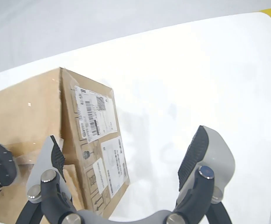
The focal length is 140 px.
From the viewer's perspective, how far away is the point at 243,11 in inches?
30.99

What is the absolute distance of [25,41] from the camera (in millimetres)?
1199

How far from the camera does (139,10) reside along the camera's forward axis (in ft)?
3.084

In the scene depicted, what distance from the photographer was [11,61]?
1.244 m

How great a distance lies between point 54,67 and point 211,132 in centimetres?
41.3

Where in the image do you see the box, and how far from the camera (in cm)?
(96, 142), 22.6 cm

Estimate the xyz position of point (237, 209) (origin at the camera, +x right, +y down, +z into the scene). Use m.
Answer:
(0.208, 0.200, 0.273)

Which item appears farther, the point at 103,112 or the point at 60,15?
the point at 60,15

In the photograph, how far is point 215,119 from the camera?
0.285m

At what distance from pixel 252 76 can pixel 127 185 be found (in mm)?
341

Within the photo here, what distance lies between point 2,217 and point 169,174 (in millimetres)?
329

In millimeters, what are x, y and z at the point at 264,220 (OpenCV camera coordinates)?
(261, 217, 260)

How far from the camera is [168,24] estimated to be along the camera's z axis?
89.0 cm

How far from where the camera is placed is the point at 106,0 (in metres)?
1.003

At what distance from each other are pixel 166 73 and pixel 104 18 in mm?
939

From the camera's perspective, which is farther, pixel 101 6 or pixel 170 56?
pixel 101 6

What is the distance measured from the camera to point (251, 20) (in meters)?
0.271
